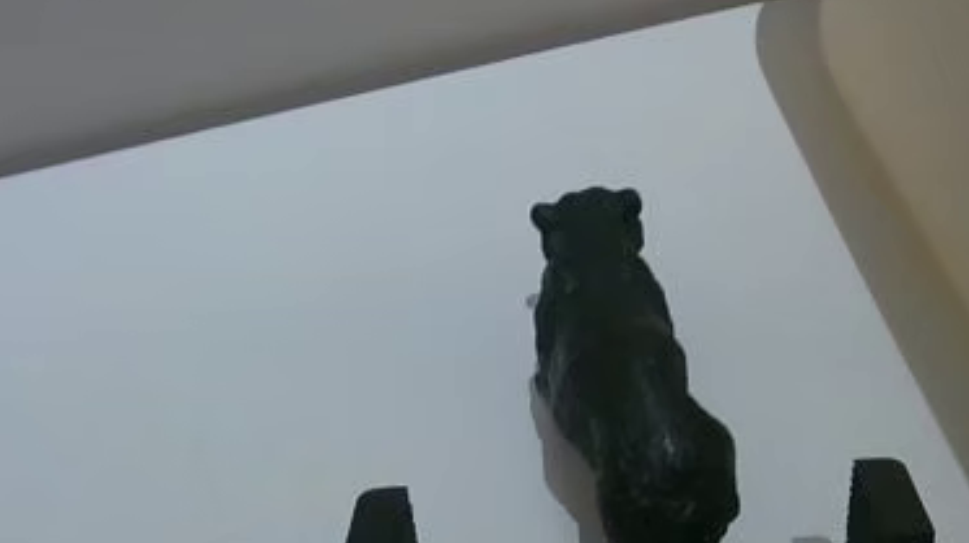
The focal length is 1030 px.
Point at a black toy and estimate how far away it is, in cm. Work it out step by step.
Pixel: (619, 378)
Edges: (595, 479), (726, 428)
Size in pixels = √((726 − 595)² + (479 − 428)²) = 141 px
Real size ≈ 2.3 cm
Depth = focal length × real size ÷ size in pixels = 1030 × 2.3 ÷ 141 = 16.8 cm
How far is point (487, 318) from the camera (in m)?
0.225
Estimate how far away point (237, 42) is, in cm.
24.3
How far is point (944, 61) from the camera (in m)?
0.192
